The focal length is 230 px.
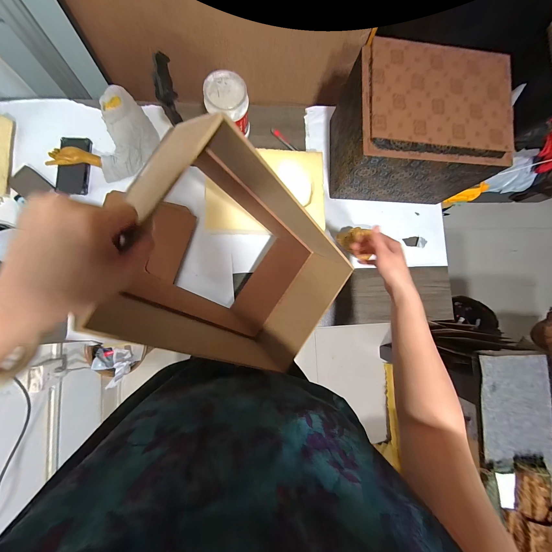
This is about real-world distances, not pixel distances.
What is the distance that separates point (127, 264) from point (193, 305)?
0.396m

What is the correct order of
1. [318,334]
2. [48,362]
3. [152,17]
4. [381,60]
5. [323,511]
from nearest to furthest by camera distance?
[323,511] → [381,60] → [152,17] → [48,362] → [318,334]

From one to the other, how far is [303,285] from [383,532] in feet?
1.235

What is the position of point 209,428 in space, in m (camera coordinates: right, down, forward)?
(-0.059, 0.134, 0.203)

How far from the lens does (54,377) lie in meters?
0.832

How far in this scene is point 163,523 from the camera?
0.144 metres

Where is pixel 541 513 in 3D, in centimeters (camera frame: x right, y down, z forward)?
(73.9, 66.1, 64.4)

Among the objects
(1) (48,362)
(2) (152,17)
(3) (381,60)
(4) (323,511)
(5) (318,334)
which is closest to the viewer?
(4) (323,511)

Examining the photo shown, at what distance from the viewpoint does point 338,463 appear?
202mm

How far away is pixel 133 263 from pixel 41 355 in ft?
3.204

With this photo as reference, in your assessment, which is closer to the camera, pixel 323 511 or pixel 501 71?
pixel 323 511

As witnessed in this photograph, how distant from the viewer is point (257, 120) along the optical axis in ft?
2.348

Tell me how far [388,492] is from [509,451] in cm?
85.9

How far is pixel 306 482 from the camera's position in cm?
18.6

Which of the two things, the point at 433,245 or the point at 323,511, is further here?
the point at 433,245

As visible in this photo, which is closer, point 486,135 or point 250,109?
point 486,135

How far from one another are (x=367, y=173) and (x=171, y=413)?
612mm

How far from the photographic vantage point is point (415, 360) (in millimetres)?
366

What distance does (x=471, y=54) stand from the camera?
21.60 inches

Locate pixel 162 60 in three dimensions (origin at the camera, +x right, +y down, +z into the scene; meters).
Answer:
(-0.222, -0.422, 0.453)

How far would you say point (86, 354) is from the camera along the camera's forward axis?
100.8cm

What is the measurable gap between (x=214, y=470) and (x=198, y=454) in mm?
18

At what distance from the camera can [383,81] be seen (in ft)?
1.700
